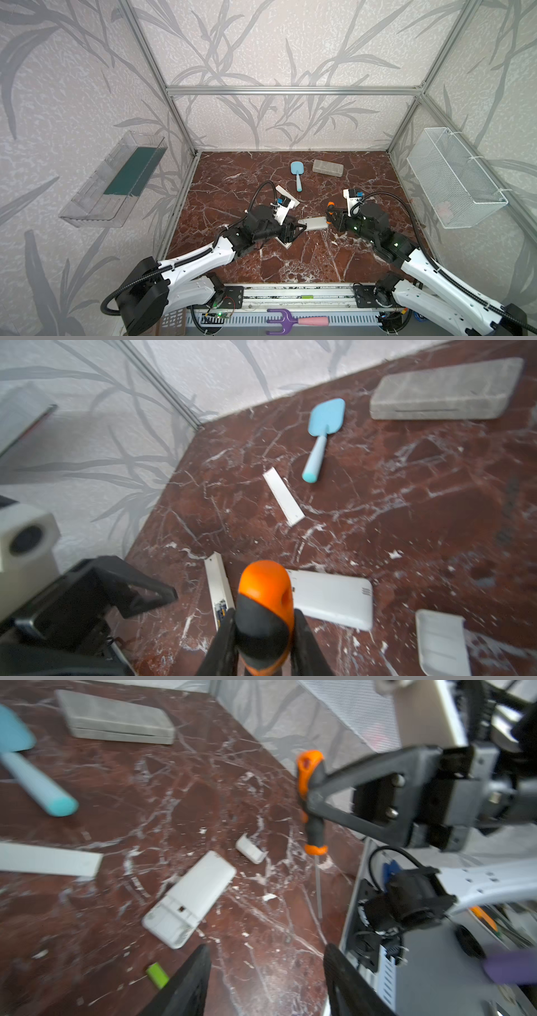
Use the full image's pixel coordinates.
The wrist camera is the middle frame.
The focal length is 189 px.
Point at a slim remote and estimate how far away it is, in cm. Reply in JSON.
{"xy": [218, 587], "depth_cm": 33.3}
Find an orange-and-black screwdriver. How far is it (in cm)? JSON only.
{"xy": [263, 581], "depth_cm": 7.2}
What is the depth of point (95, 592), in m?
0.18
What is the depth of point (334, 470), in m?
0.35
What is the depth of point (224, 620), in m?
0.08
